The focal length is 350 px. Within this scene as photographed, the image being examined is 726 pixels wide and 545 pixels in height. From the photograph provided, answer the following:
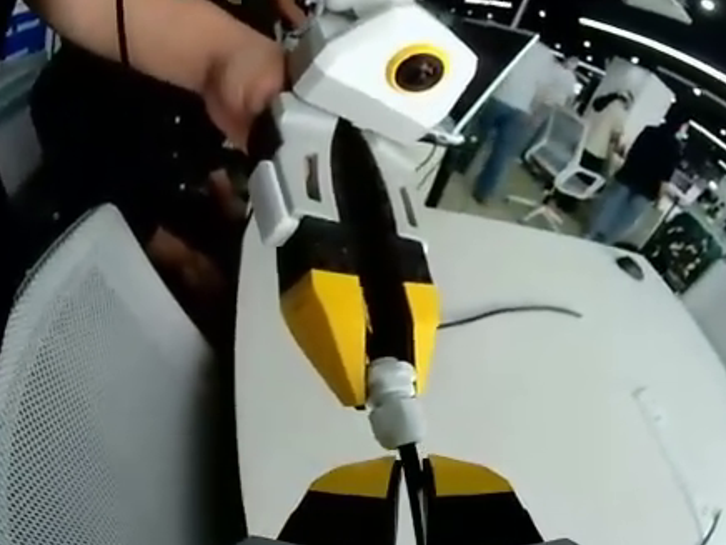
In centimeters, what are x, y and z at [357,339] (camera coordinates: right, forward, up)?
(-0.2, 12.5, -2.4)

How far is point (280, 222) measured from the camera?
0.133 m

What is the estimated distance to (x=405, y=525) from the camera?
0.241m

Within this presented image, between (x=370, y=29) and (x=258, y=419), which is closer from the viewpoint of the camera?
(x=370, y=29)

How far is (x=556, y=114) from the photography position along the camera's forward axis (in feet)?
7.316

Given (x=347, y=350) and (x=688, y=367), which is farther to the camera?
(x=688, y=367)

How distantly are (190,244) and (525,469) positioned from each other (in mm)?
687

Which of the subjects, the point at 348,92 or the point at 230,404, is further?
the point at 230,404

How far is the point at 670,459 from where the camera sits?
331mm

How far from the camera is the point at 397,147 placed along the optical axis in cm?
19.2

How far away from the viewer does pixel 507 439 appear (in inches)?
12.95

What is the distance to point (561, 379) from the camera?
1.362ft

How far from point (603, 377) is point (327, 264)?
0.519 metres

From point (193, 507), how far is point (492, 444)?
0.296m

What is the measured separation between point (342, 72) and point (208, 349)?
32.4cm

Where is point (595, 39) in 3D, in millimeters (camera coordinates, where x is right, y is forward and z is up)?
(3127, 3334, 3371)

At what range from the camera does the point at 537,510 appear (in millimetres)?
265

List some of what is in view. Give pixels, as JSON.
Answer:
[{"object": "cable", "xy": [408, 475]}]
